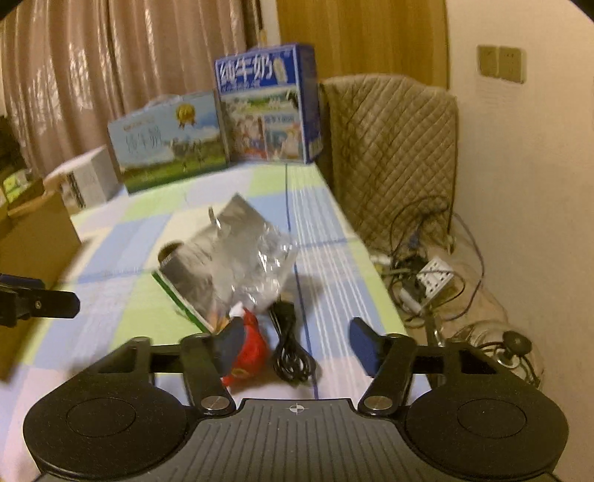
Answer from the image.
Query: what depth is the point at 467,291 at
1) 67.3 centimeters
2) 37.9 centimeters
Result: 1)
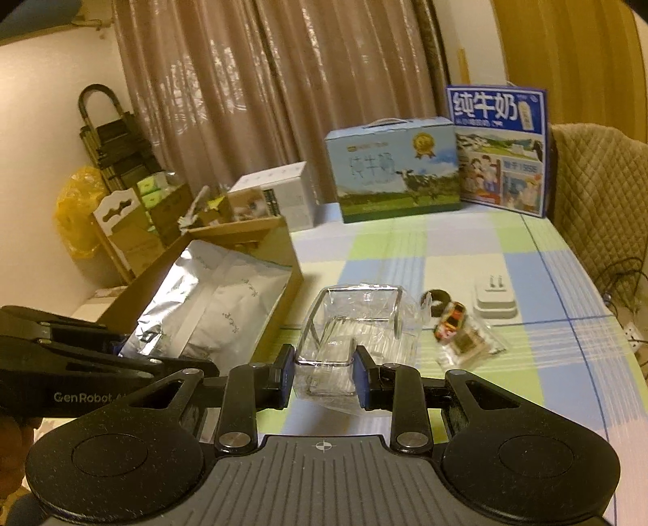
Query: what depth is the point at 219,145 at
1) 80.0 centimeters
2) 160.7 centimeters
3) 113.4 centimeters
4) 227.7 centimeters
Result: 2)
